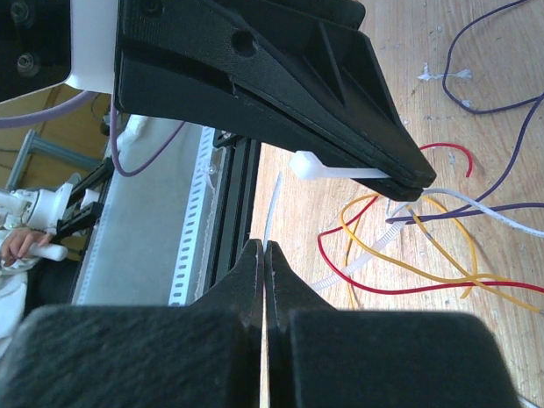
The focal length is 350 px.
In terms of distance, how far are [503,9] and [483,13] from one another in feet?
0.039

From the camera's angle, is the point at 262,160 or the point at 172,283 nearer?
the point at 262,160

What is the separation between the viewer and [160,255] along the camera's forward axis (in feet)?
1.545

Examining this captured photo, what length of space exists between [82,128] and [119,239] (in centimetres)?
294.8

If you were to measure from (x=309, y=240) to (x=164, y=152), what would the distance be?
0.391m

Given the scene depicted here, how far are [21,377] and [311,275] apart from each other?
0.251 meters

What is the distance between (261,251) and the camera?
0.420ft

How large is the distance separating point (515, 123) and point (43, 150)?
342.3 centimetres

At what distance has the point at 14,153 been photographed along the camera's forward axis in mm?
2774

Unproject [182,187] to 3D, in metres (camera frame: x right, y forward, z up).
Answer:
(-0.126, 0.487, 0.024)

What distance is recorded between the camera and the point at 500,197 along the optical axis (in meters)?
0.190

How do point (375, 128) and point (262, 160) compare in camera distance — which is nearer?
point (375, 128)

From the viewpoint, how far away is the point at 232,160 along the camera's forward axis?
16.67 inches

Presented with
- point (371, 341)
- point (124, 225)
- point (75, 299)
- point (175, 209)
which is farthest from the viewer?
point (75, 299)

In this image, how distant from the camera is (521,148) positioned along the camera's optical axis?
0.626 feet

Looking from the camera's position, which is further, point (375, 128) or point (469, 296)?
point (469, 296)

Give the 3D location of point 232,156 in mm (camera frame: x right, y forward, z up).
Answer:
(-48, 426, 58)

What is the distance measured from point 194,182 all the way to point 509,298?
14.82 inches

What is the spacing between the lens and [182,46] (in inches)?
4.21

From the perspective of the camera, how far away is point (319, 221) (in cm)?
28.5

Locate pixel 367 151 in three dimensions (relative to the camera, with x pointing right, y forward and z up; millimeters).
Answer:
(32, 115, 18)

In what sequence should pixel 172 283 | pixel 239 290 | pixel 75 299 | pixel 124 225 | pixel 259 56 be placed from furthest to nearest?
1. pixel 75 299
2. pixel 124 225
3. pixel 172 283
4. pixel 259 56
5. pixel 239 290

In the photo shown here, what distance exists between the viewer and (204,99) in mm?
121
